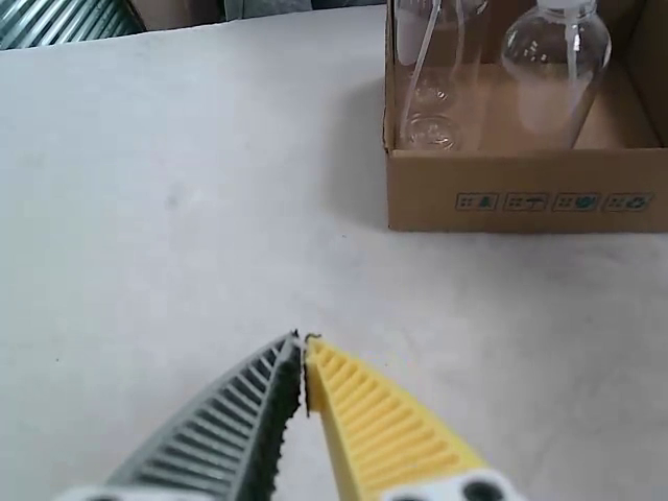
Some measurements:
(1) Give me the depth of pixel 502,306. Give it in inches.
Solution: It's about 8.6 in away.
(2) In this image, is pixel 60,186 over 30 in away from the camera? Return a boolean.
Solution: false
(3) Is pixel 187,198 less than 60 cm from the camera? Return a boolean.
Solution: true
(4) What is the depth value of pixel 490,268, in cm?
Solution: Its depth is about 23.2 cm.
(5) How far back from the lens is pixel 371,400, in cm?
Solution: 10.7 cm, roughly.
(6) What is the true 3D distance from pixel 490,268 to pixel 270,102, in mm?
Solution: About 202 mm, straight-line.
